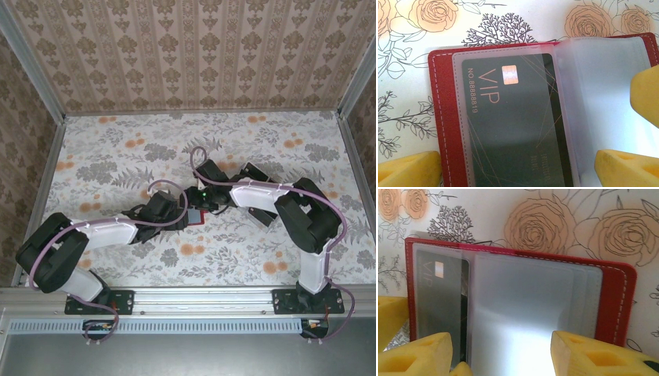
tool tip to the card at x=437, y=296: 7.2 centimetres
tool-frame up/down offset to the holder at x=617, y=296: up: 2.3 centimetres
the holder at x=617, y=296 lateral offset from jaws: right: 5.0 centimetres
